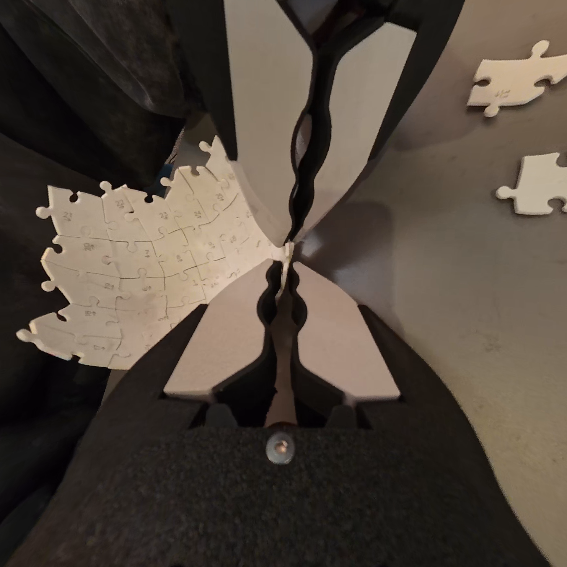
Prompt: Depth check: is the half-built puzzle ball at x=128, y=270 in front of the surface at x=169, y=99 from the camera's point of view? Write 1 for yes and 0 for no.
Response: 1

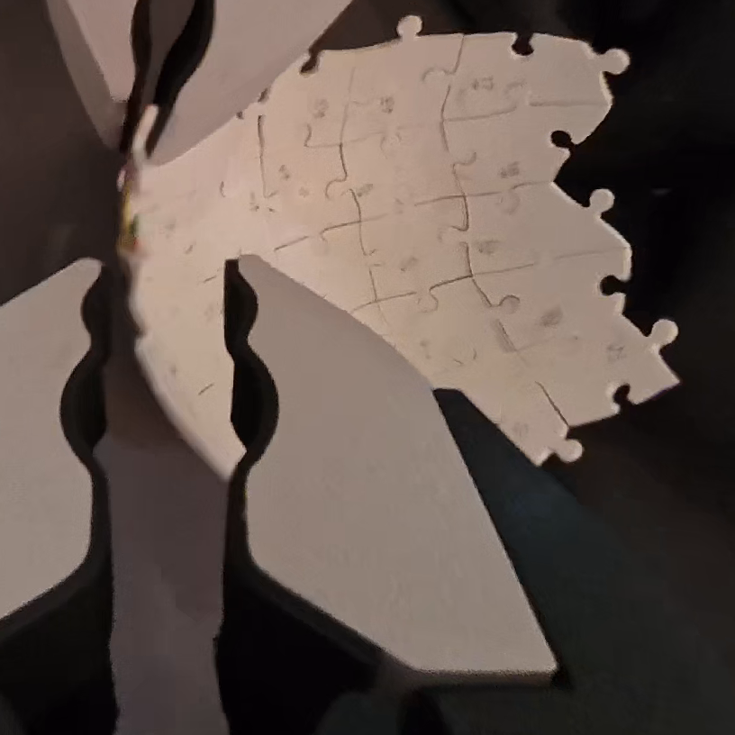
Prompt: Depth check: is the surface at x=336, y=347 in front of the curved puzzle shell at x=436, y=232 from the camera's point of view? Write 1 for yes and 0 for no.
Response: 1

